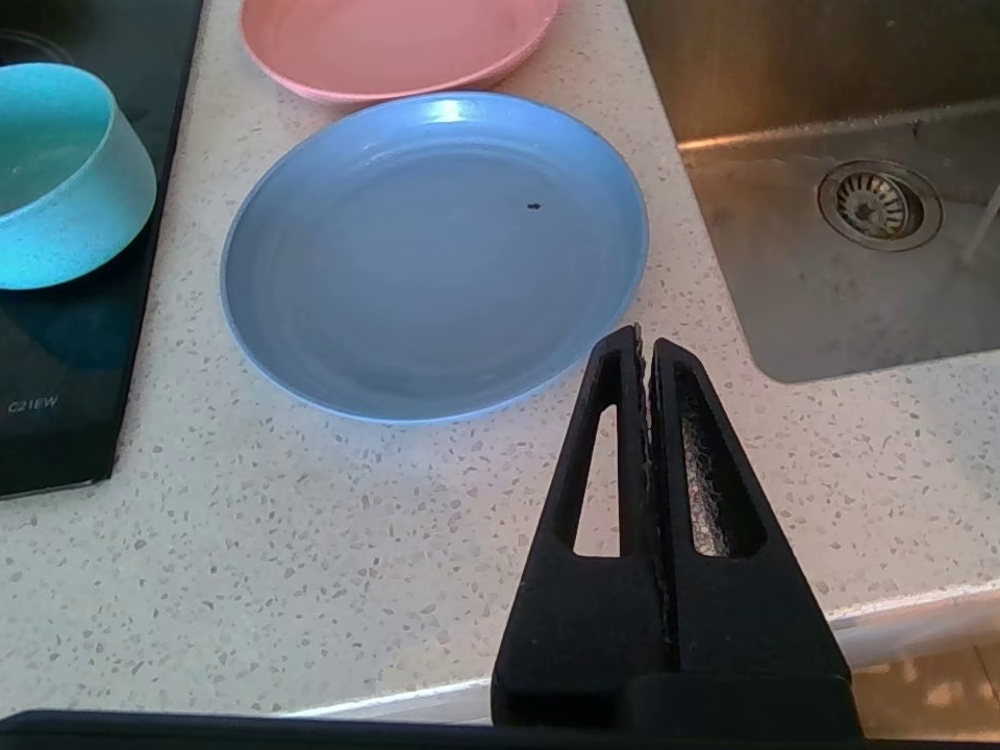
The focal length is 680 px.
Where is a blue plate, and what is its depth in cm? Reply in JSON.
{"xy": [439, 235], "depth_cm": 35.0}
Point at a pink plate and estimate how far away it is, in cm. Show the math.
Pixel: (350, 50)
Endpoints: (250, 51), (531, 51)
Apparent size = 531 − 250 = 281 px
True size ≈ 16.5 cm
Distance = focal length × true size / apparent size = 680 × 16.5 / 281 = 39.9 cm
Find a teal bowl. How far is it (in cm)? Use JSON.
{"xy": [22, 215], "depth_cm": 28.3}
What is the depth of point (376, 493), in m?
0.287
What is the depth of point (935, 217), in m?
0.646
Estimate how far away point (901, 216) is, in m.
0.647
